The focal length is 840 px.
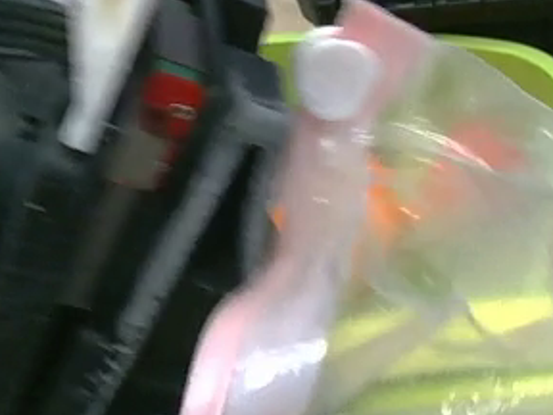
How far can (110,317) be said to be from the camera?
0.465 ft

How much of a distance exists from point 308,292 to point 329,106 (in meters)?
0.032

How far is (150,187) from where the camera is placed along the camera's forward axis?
0.419 feet

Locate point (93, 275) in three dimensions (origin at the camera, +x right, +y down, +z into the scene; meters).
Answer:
(-0.030, 0.011, 0.135)

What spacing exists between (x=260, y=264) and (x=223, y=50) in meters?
0.035

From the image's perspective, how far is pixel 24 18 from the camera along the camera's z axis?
14.4cm

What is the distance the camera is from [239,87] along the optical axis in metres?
0.127

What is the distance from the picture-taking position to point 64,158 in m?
0.121

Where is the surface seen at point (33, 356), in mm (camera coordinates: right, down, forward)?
(-43, 26, 142)

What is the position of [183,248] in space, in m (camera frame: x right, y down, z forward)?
(-0.015, 0.007, 0.135)

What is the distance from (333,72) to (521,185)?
6.8 centimetres

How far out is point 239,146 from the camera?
0.127 m

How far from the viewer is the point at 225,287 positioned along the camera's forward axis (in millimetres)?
145

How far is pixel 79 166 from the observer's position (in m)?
0.121

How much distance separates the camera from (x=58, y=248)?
12.8 cm

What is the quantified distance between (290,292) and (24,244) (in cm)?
4.2

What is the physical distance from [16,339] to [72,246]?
0.073ft

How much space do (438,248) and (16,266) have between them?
0.308 ft
